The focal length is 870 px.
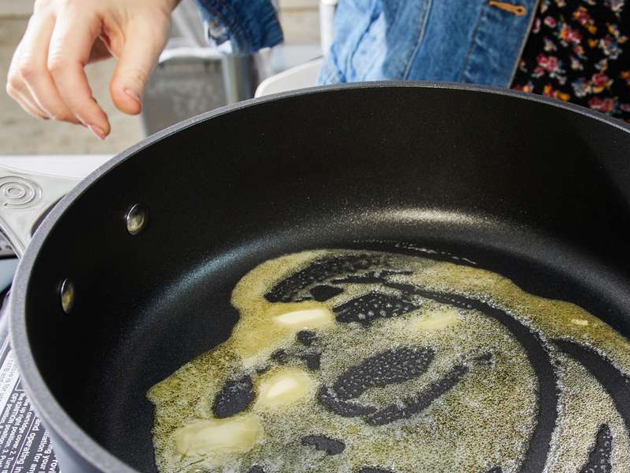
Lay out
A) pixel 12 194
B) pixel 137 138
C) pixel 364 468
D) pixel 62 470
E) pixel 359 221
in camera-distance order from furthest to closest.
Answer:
pixel 137 138 → pixel 359 221 → pixel 12 194 → pixel 364 468 → pixel 62 470

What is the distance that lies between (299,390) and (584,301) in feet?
0.73

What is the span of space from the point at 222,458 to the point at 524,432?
17cm

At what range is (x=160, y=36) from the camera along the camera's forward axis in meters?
0.69

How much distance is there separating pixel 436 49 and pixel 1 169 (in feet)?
1.36

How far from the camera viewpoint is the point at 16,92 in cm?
65

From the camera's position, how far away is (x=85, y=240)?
55 cm

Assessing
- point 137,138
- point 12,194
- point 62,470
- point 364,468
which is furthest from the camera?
point 137,138

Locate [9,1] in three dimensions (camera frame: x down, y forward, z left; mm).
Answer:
(-730, 2901, 946)

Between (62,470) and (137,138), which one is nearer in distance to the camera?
(62,470)

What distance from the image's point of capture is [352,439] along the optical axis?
1.63 ft

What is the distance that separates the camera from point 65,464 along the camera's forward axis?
0.35m

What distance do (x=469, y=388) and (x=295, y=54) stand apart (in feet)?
3.70

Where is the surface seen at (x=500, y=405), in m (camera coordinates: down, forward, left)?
(0.10, 0.51, -0.11)

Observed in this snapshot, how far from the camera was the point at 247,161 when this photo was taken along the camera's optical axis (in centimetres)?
66

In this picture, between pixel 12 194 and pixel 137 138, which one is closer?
pixel 12 194

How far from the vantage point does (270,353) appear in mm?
572

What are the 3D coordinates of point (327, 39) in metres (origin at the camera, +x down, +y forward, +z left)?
(-0.27, 1.21, -0.02)

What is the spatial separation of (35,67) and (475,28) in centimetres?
38

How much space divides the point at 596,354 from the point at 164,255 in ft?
1.02

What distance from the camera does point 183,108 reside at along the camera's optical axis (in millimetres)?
1394

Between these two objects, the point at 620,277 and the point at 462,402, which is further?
the point at 620,277

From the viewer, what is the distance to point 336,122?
2.16 ft
